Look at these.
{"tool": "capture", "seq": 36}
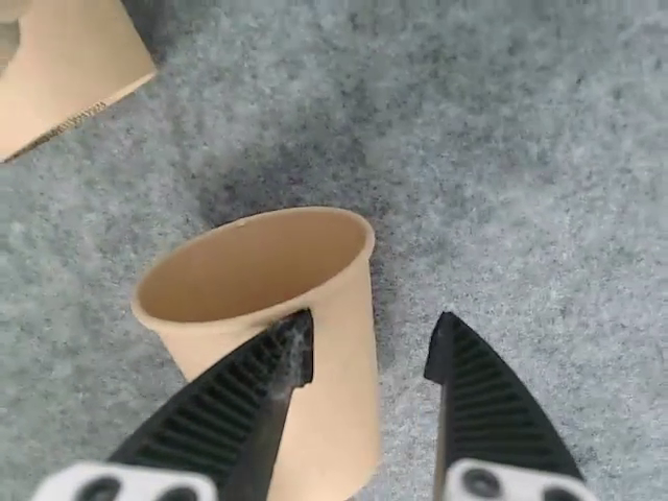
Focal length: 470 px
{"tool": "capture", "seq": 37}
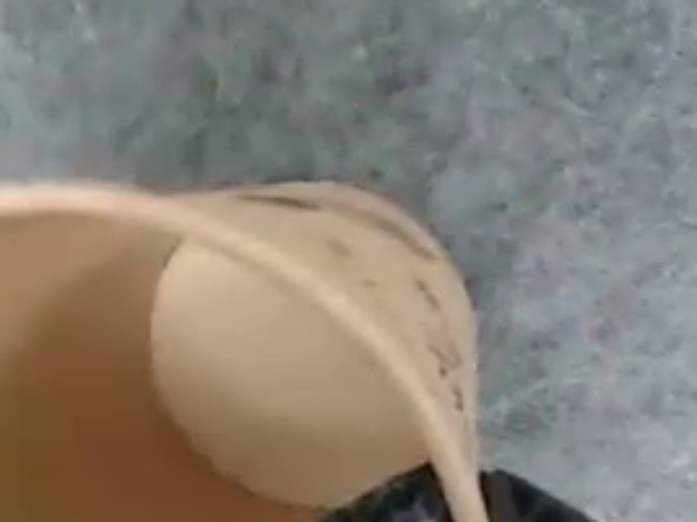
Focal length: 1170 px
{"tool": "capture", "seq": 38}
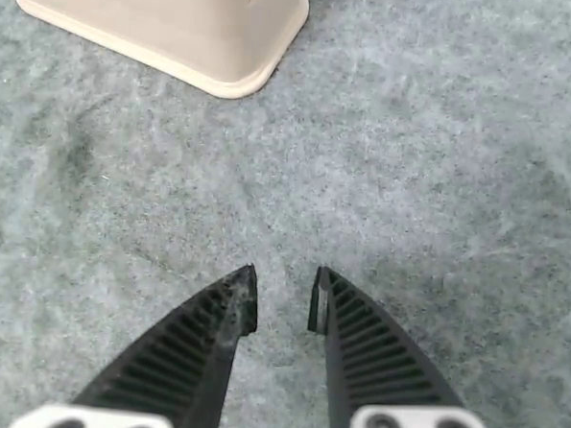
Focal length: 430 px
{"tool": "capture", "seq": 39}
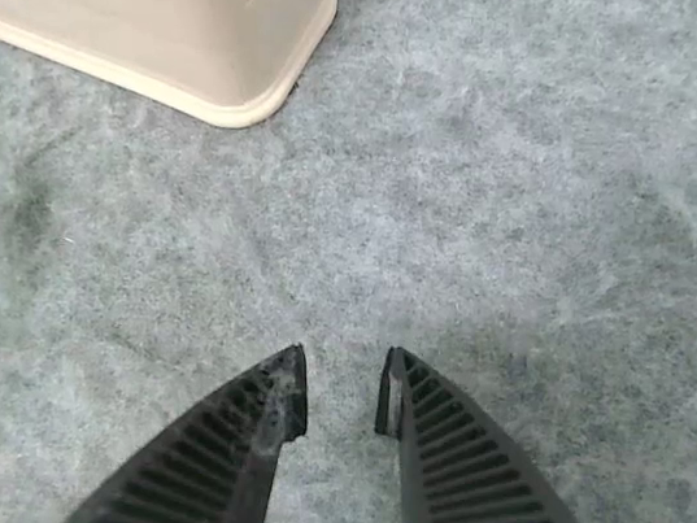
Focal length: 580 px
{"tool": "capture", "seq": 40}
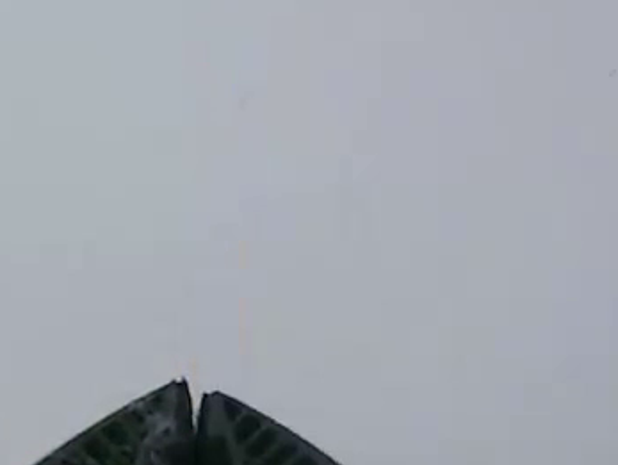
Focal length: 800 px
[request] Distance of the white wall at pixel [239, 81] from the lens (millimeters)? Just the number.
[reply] 383
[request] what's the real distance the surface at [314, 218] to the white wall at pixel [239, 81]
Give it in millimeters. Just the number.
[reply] 75
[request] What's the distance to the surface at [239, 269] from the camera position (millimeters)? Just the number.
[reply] 415
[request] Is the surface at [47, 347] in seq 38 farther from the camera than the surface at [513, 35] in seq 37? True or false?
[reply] False.
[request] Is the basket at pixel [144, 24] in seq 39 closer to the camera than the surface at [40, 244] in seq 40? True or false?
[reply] True.
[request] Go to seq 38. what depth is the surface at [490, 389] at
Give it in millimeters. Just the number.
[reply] 148
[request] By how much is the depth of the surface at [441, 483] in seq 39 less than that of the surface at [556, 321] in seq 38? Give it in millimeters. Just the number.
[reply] 62
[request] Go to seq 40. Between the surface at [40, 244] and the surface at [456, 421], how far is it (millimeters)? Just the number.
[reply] 245
